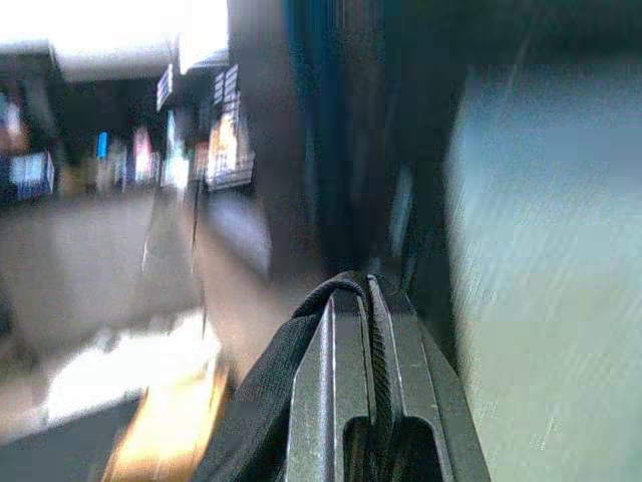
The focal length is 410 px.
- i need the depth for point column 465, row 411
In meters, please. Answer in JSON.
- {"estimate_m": 0.070}
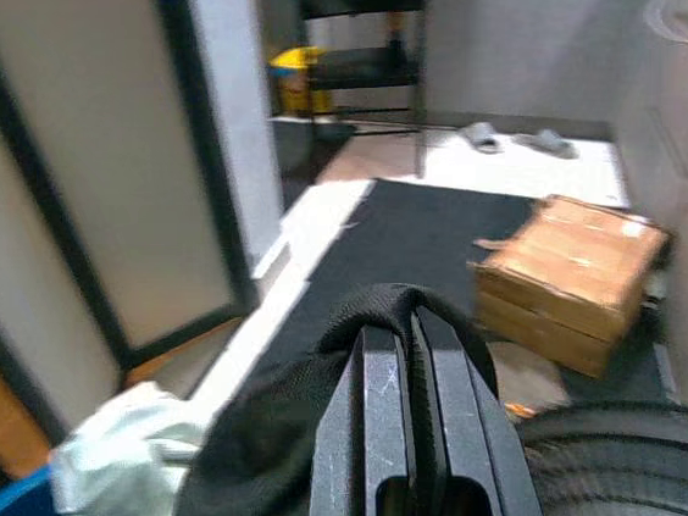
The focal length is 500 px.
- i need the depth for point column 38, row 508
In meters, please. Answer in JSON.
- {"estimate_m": 0.388}
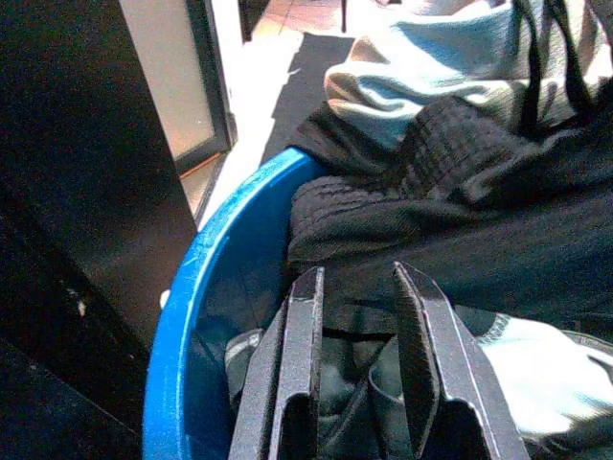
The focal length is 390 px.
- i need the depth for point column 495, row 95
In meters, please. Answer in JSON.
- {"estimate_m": 0.168}
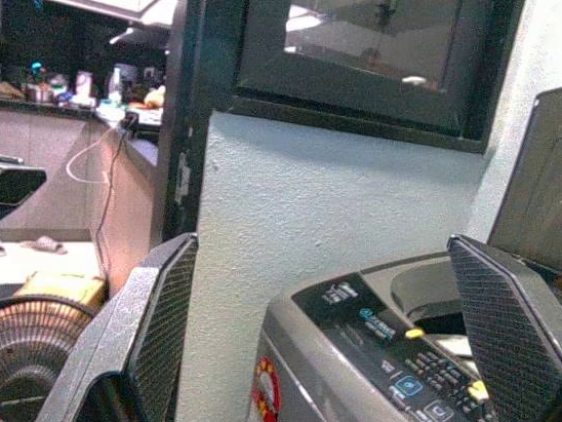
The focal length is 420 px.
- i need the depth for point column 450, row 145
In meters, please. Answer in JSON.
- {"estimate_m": 0.759}
